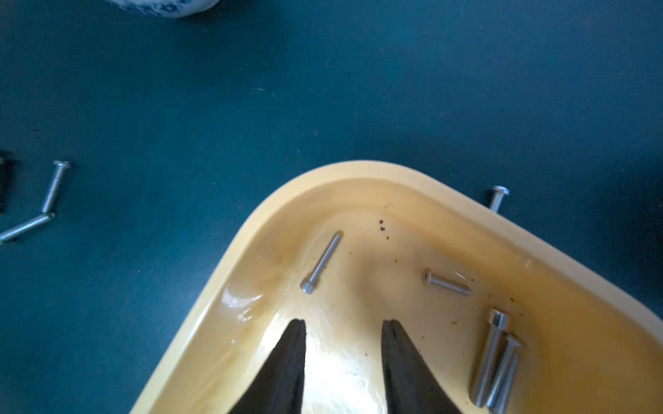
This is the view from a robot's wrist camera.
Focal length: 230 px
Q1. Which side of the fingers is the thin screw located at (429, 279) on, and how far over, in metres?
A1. Right: 0.052 m.

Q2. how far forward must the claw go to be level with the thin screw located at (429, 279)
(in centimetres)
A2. Approx. 4.0 cm.

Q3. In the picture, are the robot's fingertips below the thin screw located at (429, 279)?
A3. Yes.

